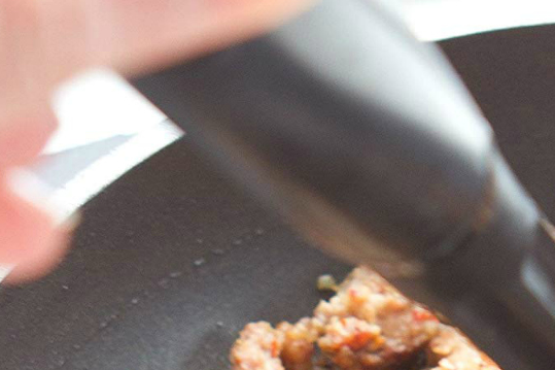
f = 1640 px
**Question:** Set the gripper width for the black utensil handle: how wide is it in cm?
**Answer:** 2.7 cm

